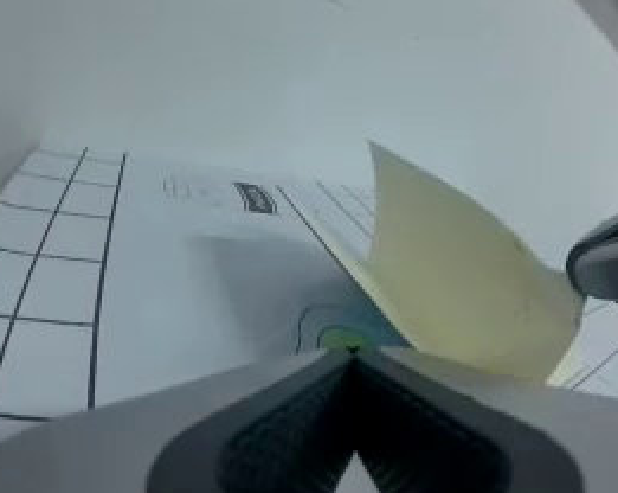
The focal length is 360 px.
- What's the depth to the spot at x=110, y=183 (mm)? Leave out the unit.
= 372
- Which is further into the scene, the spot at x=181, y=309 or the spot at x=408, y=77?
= spot at x=408, y=77
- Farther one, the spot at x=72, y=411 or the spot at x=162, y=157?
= spot at x=162, y=157
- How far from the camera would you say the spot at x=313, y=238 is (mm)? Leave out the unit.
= 412
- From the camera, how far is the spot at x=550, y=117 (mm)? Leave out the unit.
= 760
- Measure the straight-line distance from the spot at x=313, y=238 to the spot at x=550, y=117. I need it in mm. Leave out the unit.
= 780
